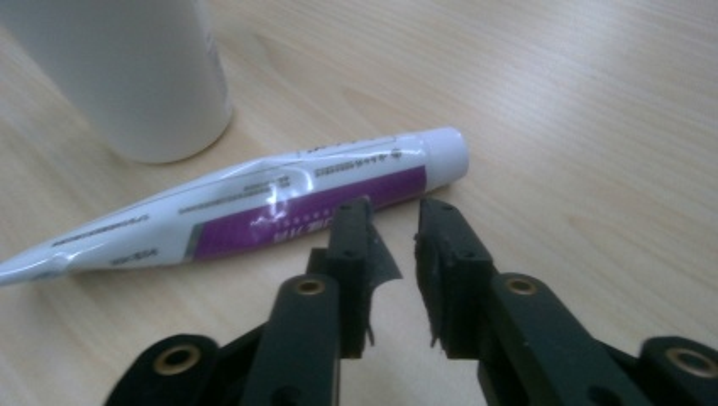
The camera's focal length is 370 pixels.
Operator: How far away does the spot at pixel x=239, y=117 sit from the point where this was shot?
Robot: Roughly 21.4 centimeters.
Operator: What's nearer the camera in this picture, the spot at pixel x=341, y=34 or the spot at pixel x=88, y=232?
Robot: The spot at pixel x=88, y=232.
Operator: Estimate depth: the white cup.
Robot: Roughly 14.3 centimeters.
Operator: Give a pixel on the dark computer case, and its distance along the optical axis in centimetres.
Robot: This photo doesn't show any dark computer case.
